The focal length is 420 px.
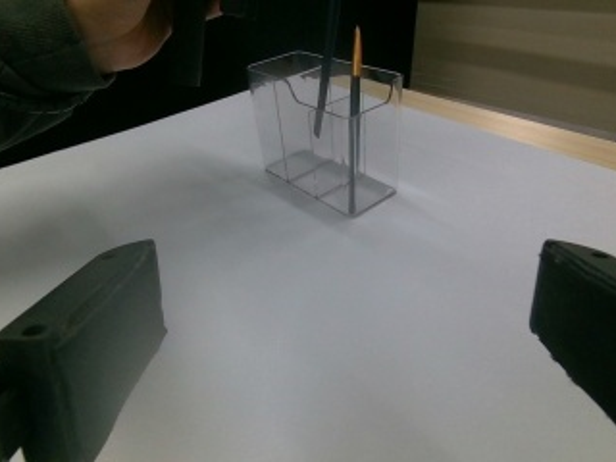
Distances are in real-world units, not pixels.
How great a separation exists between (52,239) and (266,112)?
0.212 meters

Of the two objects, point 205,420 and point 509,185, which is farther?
point 509,185

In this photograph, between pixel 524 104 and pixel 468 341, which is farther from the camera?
pixel 524 104

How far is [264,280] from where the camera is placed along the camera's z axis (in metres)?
0.289

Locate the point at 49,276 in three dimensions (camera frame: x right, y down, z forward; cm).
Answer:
(-19.6, 3.4, 31.5)

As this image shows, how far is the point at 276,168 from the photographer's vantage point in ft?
1.291

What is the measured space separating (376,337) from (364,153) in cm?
13.8

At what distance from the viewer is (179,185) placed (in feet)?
1.336

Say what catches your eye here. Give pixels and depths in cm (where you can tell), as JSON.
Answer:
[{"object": "handle", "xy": [326, 68]}, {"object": "box", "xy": [326, 143], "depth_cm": 31.5}]

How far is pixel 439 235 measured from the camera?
309mm

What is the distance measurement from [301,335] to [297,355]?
1.4 centimetres

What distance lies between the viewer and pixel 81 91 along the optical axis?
0.308 meters

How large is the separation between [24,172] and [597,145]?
0.629 m

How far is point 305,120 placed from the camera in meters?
0.322

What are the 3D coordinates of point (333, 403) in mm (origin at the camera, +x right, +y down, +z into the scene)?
(13, 87, 211)

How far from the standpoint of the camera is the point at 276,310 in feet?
0.871

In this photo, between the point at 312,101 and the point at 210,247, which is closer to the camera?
the point at 210,247

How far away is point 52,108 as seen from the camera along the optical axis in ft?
0.995
